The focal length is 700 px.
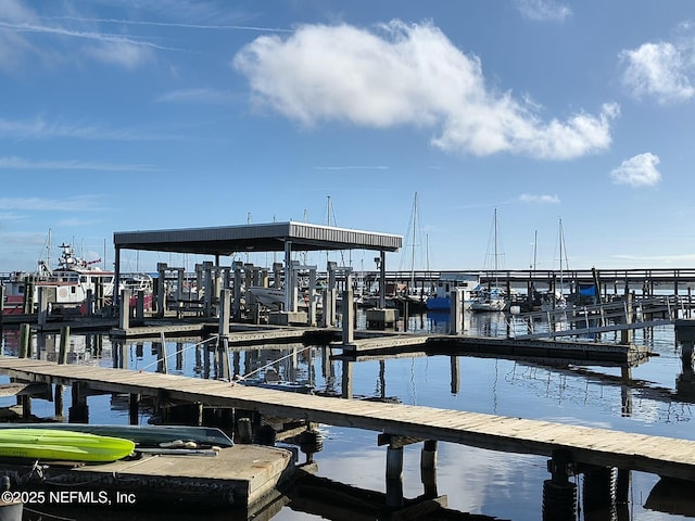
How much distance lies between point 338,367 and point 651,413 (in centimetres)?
1085

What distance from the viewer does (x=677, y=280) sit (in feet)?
205

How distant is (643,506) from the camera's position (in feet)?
33.7

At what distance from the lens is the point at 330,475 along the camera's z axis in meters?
11.6

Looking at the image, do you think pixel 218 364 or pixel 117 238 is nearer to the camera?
pixel 218 364

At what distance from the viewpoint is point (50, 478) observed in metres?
9.88

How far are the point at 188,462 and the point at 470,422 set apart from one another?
4.23 metres

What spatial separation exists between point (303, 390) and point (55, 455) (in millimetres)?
6475

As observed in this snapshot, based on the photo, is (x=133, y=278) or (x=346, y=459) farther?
(x=133, y=278)

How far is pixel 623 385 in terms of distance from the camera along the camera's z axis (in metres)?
21.4

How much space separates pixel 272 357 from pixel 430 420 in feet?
58.5

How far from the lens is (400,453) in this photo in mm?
10734

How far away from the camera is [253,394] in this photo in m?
13.3

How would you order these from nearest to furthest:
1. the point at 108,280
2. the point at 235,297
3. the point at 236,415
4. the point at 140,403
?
the point at 236,415
the point at 140,403
the point at 235,297
the point at 108,280

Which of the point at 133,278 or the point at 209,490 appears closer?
the point at 209,490

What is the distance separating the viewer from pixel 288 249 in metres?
36.8

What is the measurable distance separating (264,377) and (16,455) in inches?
437

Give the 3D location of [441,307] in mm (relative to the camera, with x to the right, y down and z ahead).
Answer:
(9032, 4542, 67750)

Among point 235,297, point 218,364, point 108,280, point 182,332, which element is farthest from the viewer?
point 108,280

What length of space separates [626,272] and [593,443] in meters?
60.6

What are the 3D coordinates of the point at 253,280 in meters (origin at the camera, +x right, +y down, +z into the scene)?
(-6.81, 1.46, 51.09)

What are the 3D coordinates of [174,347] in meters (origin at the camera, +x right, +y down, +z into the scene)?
(-7.80, 3.94, 31.73)

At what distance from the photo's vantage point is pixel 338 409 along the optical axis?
11695 millimetres
